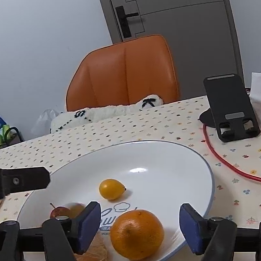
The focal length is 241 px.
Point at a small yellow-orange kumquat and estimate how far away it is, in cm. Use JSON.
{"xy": [112, 188], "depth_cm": 26.5}
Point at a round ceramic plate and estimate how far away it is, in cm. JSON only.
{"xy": [164, 162], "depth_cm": 28.0}
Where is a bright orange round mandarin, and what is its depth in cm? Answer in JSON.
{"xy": [136, 234], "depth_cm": 17.4}
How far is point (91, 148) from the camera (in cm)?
43.6
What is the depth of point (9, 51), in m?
1.596
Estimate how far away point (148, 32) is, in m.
1.538
